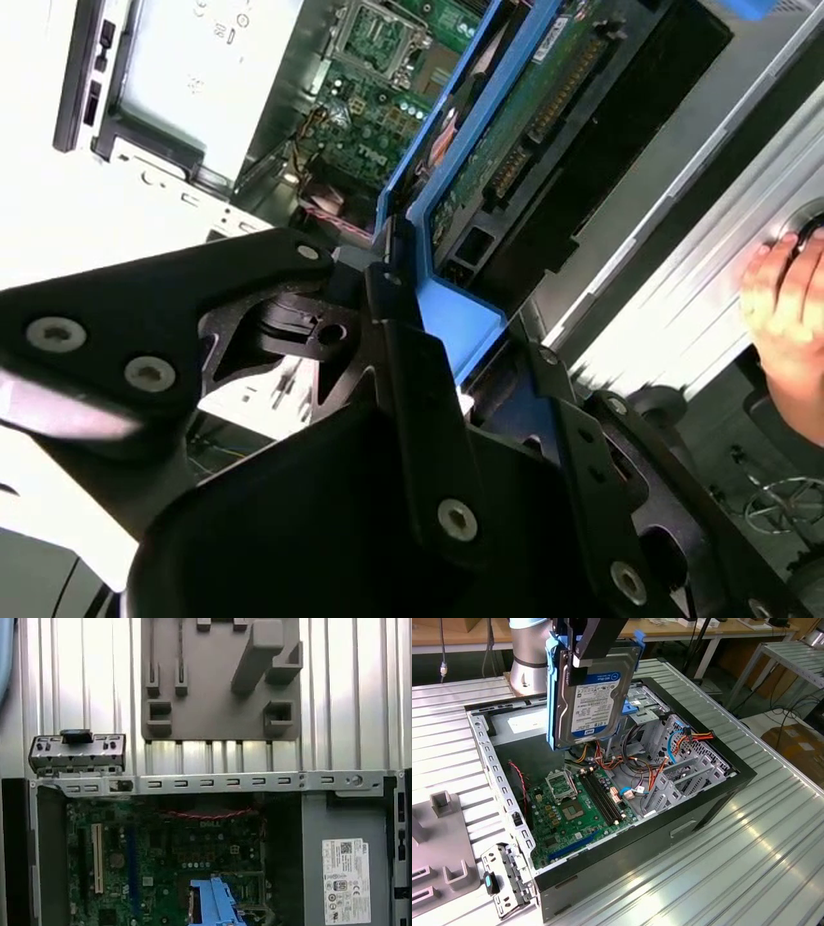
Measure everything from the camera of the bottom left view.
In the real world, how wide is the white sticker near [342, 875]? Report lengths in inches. The estimated width of the white sticker near [342, 875] is 1.7 in.
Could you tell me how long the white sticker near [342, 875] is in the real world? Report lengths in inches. Taking its longest dimension, the white sticker near [342, 875] measures about 3.1 in.
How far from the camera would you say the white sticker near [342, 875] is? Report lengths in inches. The z-distance from the camera to the white sticker near [342, 875] is 13.1 in.
